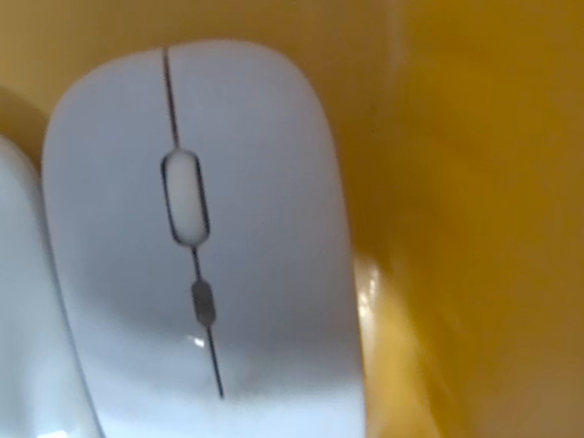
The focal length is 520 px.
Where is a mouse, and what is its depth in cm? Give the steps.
Pixel: (197, 219)
Endpoints: (67, 311), (351, 260)
Span in the image = √((351 − 67)² + (311 − 260)²) = 289 px
Real span ≈ 5.4 cm
Distance from the camera = focal length × real span / span in the image = 520 × 5.4 / 289 = 9.7 cm
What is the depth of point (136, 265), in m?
0.094
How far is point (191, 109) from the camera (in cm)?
8.9
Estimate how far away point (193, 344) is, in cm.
9.7
